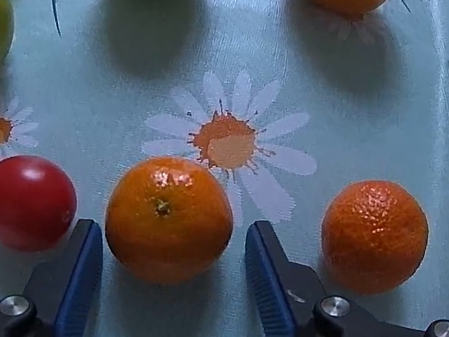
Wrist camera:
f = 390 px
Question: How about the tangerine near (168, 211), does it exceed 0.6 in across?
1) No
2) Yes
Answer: 2

